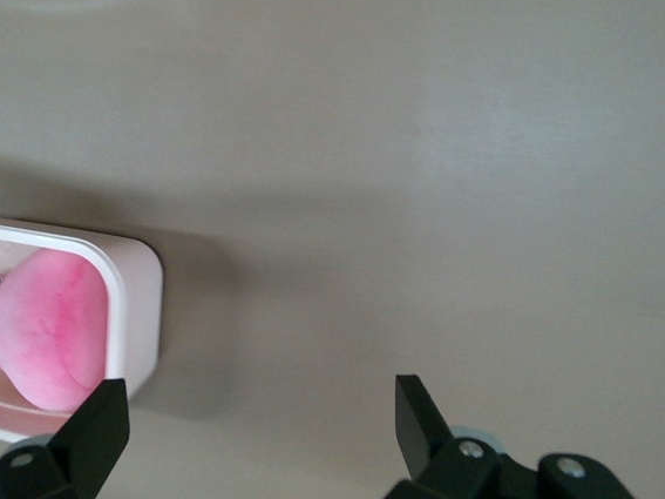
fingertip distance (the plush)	402 mm.
